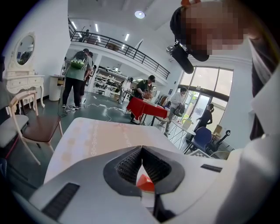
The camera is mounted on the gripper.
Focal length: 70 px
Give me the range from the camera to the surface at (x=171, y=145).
Somewhere near 0.393 m.
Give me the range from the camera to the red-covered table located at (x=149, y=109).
Somewhere near 1.231 m.
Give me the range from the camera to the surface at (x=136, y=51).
Somewhere near 2.846 m.
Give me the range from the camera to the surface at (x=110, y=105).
Somewhere near 2.343 m.
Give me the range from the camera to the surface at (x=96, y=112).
Somewhere near 1.533 m.
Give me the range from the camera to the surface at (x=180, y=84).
Somewhere near 3.554 m.
